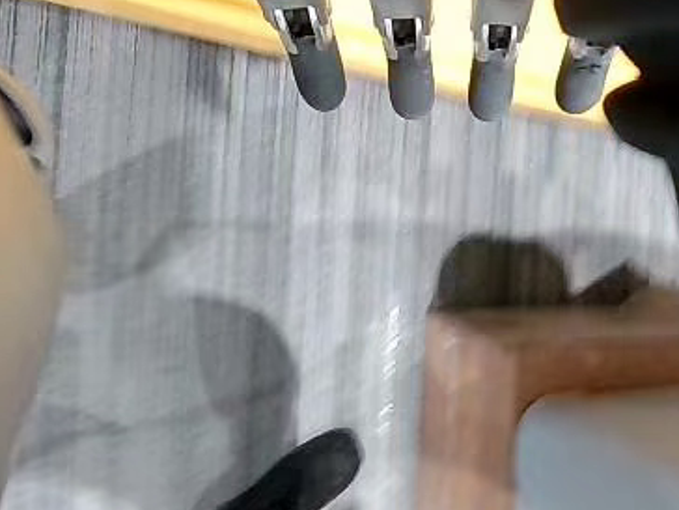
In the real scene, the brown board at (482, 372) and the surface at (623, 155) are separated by 39.9 cm, point to point.
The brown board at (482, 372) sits 56.3 cm from the camera.
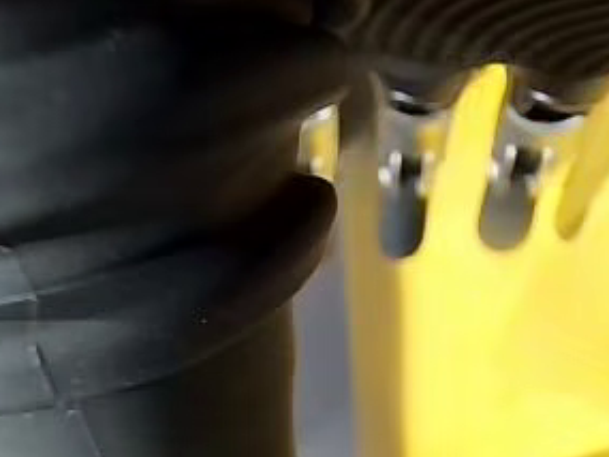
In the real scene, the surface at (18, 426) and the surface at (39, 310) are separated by 1.6 cm, point to point.
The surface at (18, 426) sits 7.0 cm from the camera.
